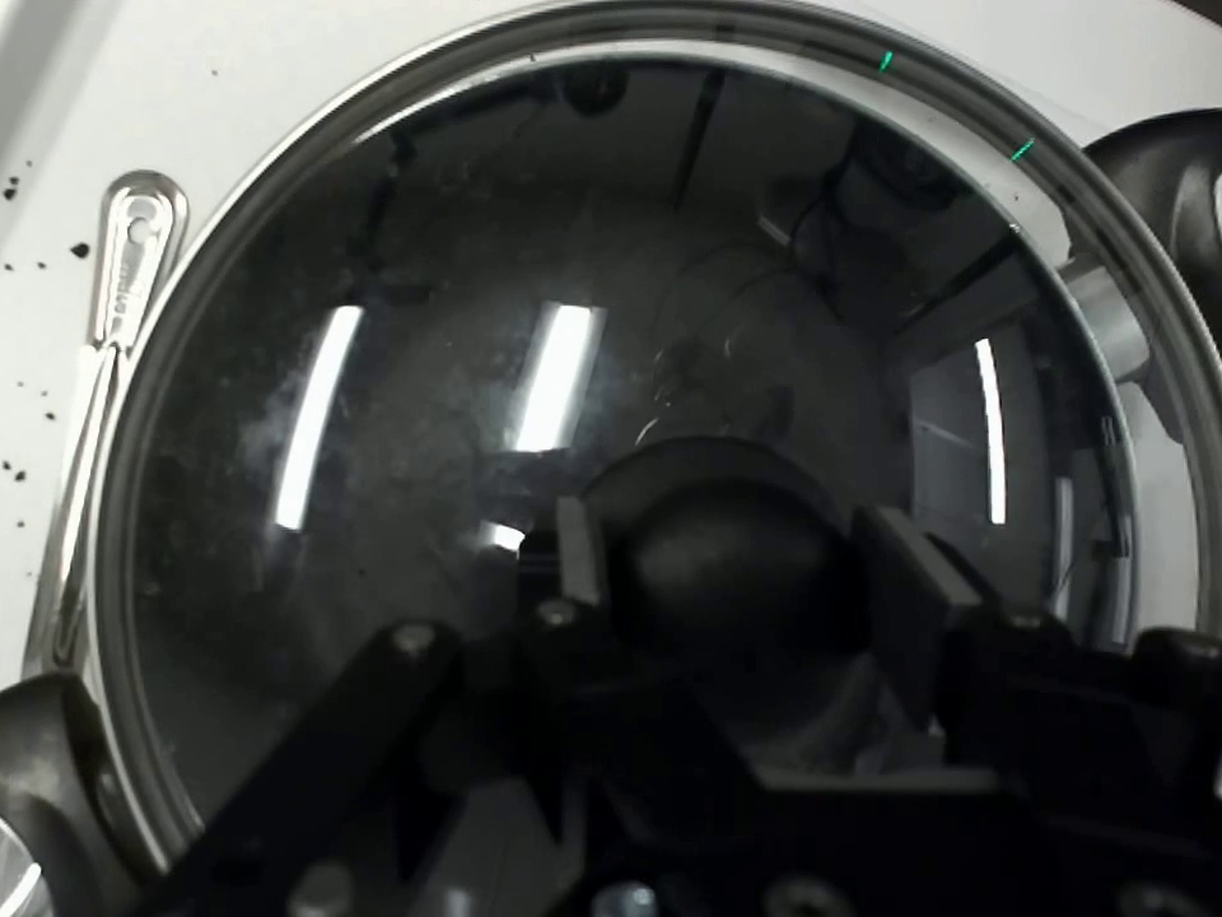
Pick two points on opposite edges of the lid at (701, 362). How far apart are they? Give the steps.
Physical size ≈ 24.3 cm
Opposite edges: (98, 485), (1170, 268)
Size in the image = √((1170 − 98)² + (485 − 268)²) = 1094 px
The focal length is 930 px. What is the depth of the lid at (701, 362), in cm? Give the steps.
Distance from the camera = focal length × physical size ÷ size in the image = 930 × 24.3 ÷ 1094 = 20.7 cm
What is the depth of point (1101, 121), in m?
0.332
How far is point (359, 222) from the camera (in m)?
0.217
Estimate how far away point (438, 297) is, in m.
0.217
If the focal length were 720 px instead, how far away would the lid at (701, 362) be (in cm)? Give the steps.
Distance from the camera = focal length × physical size ÷ size in the image = 720 × 24.3 ÷ 1094 = 16.0 cm
